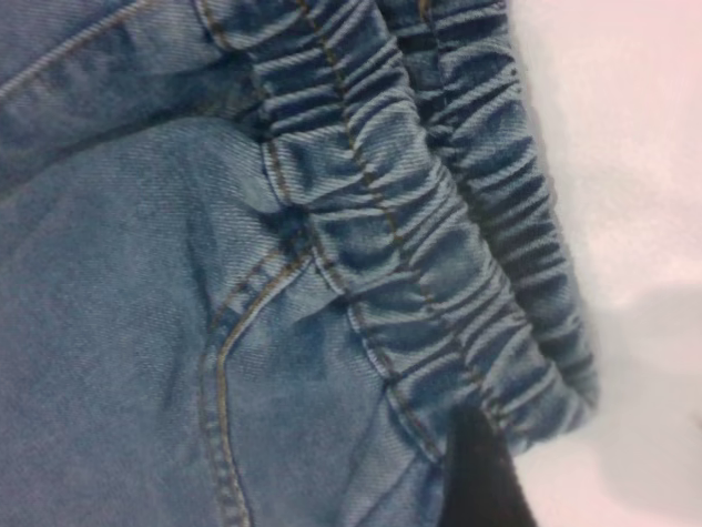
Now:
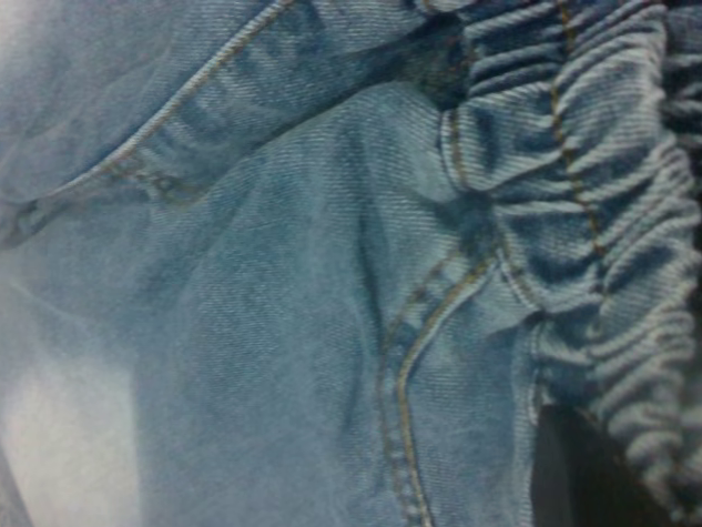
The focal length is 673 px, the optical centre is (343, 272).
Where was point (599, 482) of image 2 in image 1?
on the gripper
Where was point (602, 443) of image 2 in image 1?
on the gripper
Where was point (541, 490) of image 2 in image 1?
on the gripper
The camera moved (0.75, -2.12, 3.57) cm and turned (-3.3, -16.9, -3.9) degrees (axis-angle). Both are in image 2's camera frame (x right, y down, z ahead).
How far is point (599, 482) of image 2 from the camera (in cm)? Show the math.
Match in image 1: it moves with the camera, so can't triangulate
Depth by eye ~ 9.5 cm
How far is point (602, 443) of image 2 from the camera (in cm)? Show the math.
Match in image 1: it moves with the camera, so can't triangulate
Depth by eye ~ 10.7 cm
